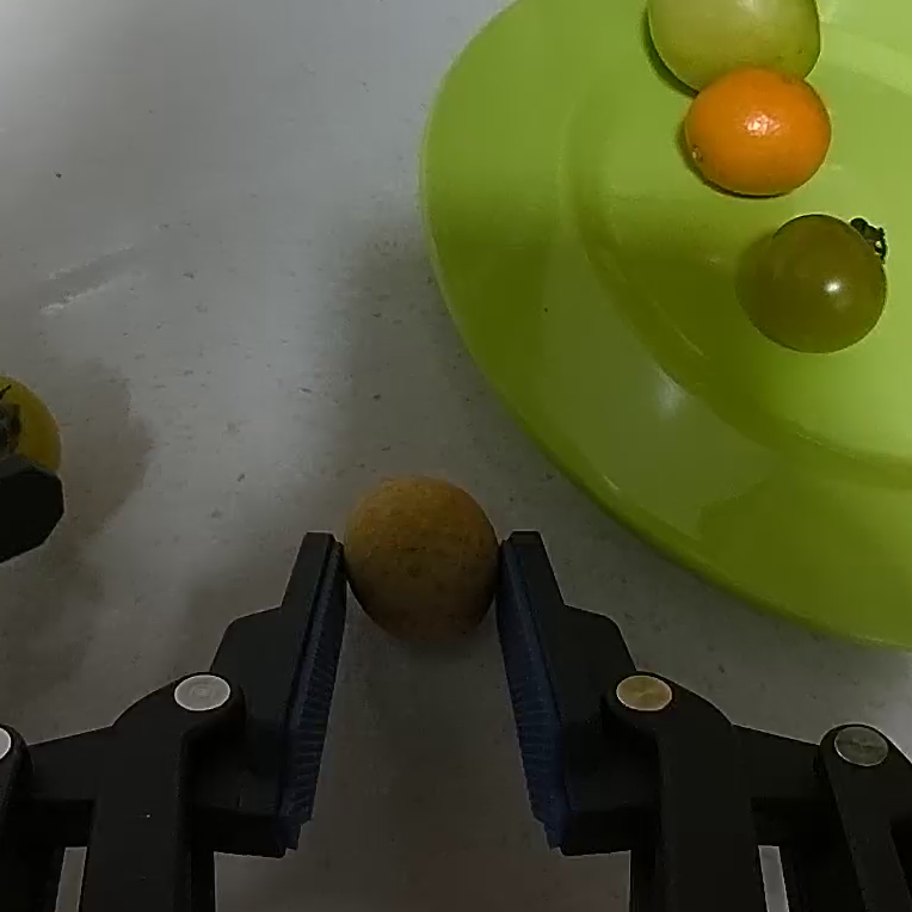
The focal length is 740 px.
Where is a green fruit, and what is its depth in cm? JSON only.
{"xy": [731, 0], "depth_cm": 15.4}
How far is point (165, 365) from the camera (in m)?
0.163
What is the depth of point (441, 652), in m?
0.124
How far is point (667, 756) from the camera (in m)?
0.066
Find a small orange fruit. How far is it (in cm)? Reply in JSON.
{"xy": [757, 129], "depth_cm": 14.9}
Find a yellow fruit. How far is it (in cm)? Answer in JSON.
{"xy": [419, 544], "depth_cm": 11.0}
